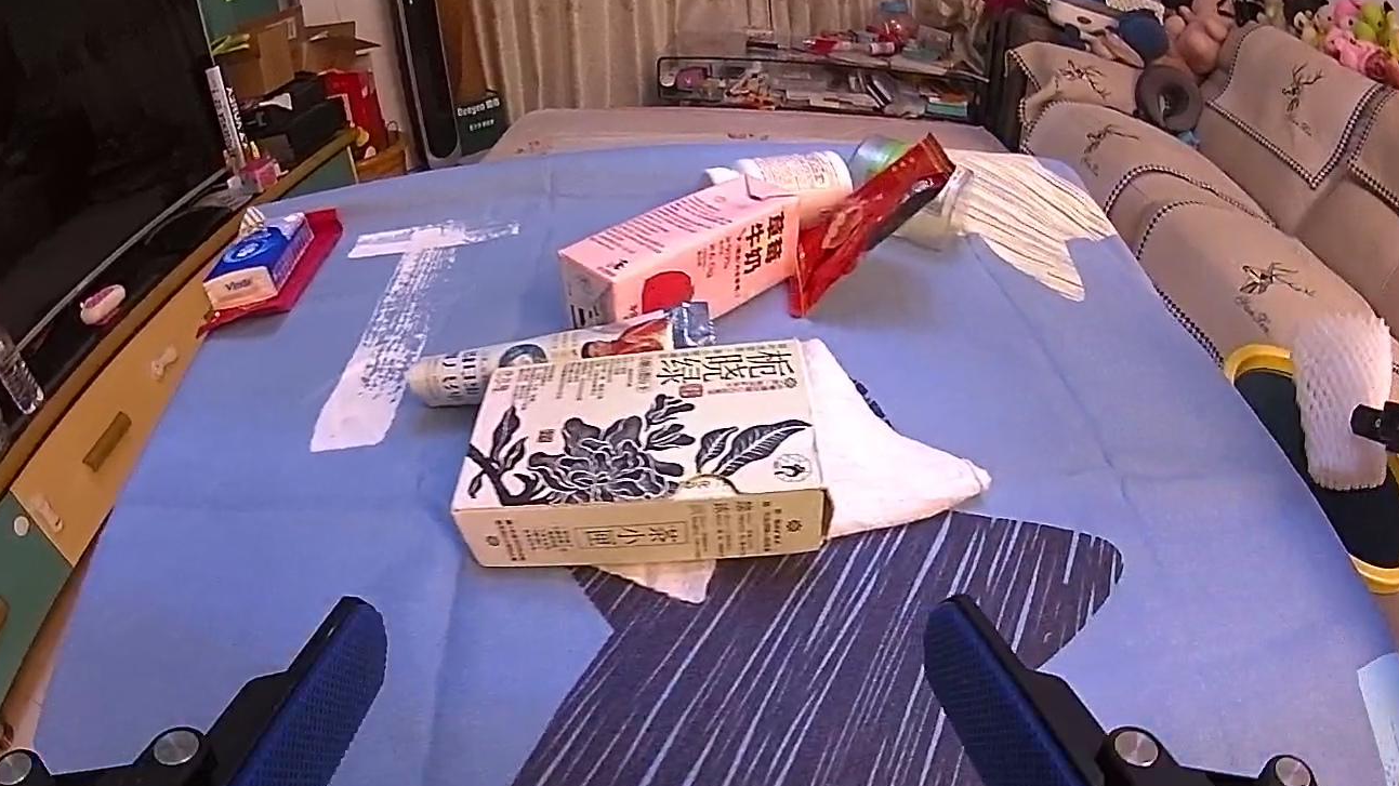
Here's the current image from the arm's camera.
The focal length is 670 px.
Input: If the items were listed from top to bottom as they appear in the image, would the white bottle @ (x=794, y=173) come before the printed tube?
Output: yes
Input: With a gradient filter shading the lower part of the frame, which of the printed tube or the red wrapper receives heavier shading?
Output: the printed tube
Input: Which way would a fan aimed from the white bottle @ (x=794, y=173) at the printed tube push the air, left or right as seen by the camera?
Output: left
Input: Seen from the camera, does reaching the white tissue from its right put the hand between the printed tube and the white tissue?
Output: no
